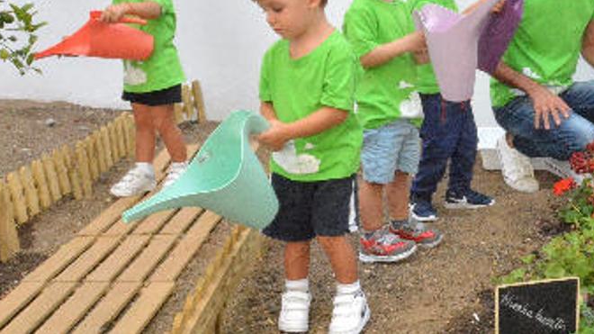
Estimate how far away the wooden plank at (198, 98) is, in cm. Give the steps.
Endpoints: (194, 79), (201, 123)
Real span ≈ 27.7 cm
Apparent span = √((201 - 194)² + (123 - 79)²) = 45 px
Focal length ≈ 950 px
Distance = focal length · real span / apparent span = 950 · 27.7 / 45 = 584.8 cm
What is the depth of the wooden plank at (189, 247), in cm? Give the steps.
Endpoints: (213, 213), (155, 282)
Real span ≈ 37.0 cm
Apparent span = √((213 - 155)² + (282 - 213)²) = 90 px
Distance = focal length · real span / apparent span = 950 · 37.0 / 90 = 390.6 cm
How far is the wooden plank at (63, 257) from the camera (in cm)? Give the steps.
Endpoints: (21, 283), (95, 237)
Real span ≈ 35.1 cm
Apparent span = √((95 - 21)² + (283 - 237)²) = 87 px
Distance = focal length · real span / apparent span = 950 · 35.1 / 87 = 383.3 cm
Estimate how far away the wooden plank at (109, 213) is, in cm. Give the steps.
Endpoints: (77, 235), (141, 199)
Real span ≈ 33.5 cm
Apparent span = √((141 - 77)² + (235 - 199)²) = 73 px
Distance = focal length · real span / apparent span = 950 · 33.5 / 73 = 436.0 cm
